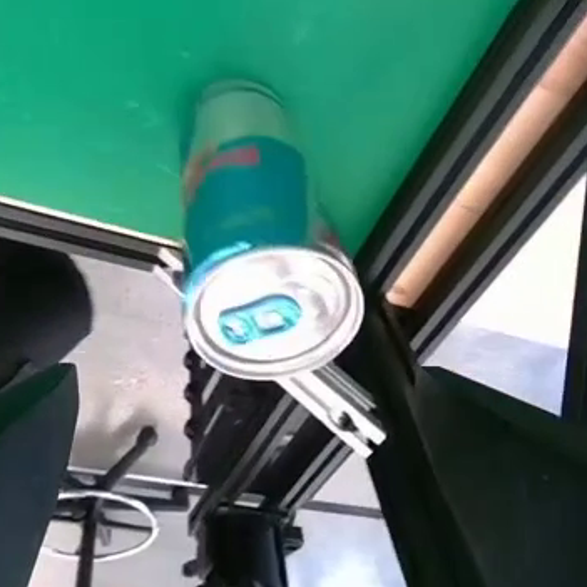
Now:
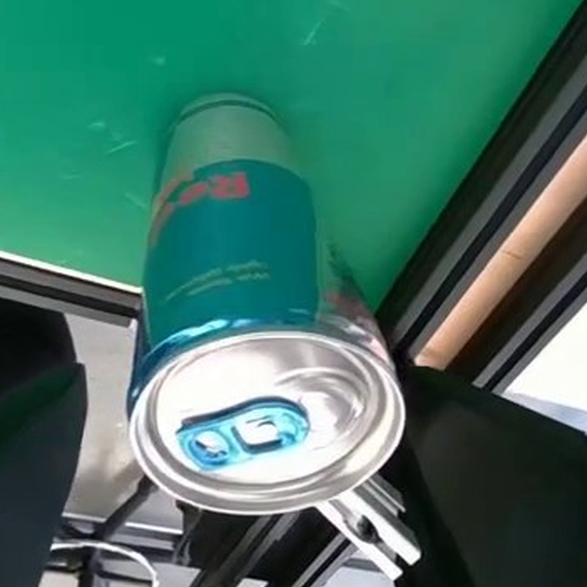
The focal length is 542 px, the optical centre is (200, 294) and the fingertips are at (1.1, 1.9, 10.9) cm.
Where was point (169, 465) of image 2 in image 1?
[209, 346]
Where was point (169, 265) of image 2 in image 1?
[211, 211]
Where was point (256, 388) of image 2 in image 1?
[269, 288]
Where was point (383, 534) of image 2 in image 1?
[358, 422]
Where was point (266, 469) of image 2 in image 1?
[273, 346]
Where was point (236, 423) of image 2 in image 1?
[254, 313]
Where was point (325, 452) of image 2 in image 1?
[316, 330]
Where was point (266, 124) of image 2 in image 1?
[273, 108]
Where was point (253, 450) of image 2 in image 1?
[265, 333]
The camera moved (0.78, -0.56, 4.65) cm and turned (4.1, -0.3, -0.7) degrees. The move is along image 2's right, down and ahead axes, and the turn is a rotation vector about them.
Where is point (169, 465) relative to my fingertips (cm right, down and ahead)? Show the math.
In image 1: (209, 346)
Lens distortion: small
With the camera's turn undone = (209, 346) rotated by (-4.1, 0.3, 0.7) degrees = (211, 386)
Parallax in y = 386 − 465 = -79 px
Pixels from centre = 386 − 294 = 92 px
Depth = (focal length × move down − pixels from centre × move ahead) ÷ parallax = (542 × (-0.56) − 92 × 4.65) ÷ (-79) = (-303.52 − 427.8) ÷ (-79) = -731.32 ÷ (-79) = 9.3 cm
Right of the camera = (x − centre x) × depth ÷ focal length = (169 − 200) × 9.3 ÷ 542 = -0.5 cm
Down from the camera = (y − centre y) × depth ÷ focal length = (465 − 294) × 9.3 ÷ 542 = 2.9 cm
From the fingertips = (right, down, depth) − fingertips = (-0.5, 2.9, 9.3) − (1.1, 1.9, 10.9) = (-1.6, 1.0, -1.6) cm
Is that point where the fingertips would close? yes
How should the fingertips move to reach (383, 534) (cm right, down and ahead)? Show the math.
In image 1: (358, 422)
Lens distortion: small
With the camera's turn undone = (358, 422) rotated by (-4.1, 0.3, 0.7) degrees = (362, 466)
Parallax in y = 466 − 534 = -68 px
Pixels from centre = 466 − 294 = 172 px
Depth = (focal length × move down − pixels from centre × move ahead) ÷ parallax = (542 × (-0.56) − 172 × 4.65) ÷ (-68) = (-303.52 − 799.8) ÷ (-68) = -1103.32 ÷ (-68) = 16.2 cm
Right of the camera = (x − centre x) × depth ÷ focal length = (383 − 200) × 16.2 ÷ 542 = 5.5 cm
Down from the camera = (y − centre y) × depth ÷ focal length = (534 − 294) × 16.2 ÷ 542 = 7.2 cm
From the fingertips = (right, down, depth) − fingertips = (5.5, 7.2, 16.2) − (1.1, 1.9, 10.9) = (4.4, 5.3, 5.3) cm
Is that point where the fingertips would close? no
